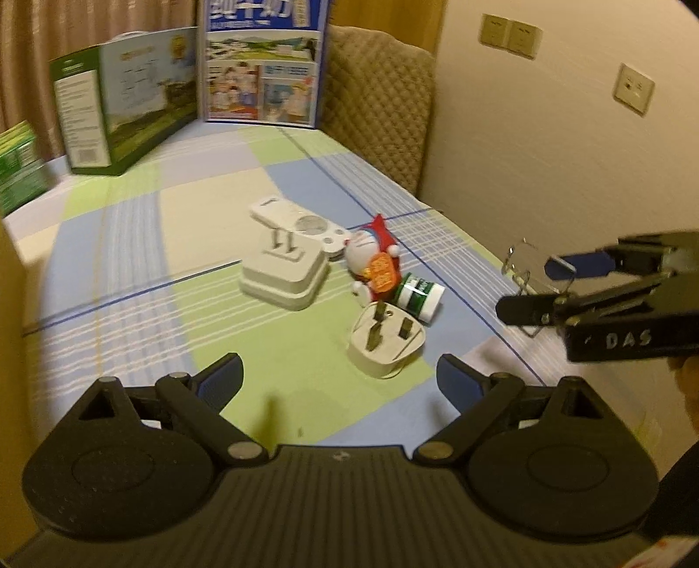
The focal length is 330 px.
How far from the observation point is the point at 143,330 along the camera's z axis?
0.708ft

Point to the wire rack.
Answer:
(522, 276)

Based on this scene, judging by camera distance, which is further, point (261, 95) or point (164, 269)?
point (261, 95)

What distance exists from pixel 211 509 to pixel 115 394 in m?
0.053

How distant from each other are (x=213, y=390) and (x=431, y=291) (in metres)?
0.178

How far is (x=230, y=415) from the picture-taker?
181 mm

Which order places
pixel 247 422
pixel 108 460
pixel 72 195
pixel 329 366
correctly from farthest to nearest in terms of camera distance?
pixel 72 195 → pixel 329 366 → pixel 247 422 → pixel 108 460

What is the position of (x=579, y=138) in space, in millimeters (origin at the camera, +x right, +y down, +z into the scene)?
(533, -309, 533)

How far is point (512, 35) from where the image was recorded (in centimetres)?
54.6

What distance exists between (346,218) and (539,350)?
23.8 cm

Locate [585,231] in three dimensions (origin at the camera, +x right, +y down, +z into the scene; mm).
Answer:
(571, -106, 599)

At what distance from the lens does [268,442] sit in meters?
0.173

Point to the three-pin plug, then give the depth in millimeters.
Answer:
(387, 345), 212 millimeters

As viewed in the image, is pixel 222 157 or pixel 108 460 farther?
pixel 222 157

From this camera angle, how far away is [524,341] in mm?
249

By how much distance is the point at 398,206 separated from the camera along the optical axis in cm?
38.5

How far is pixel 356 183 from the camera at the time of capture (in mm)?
414

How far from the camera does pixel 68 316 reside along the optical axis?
208 mm

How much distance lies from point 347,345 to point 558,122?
2.355ft
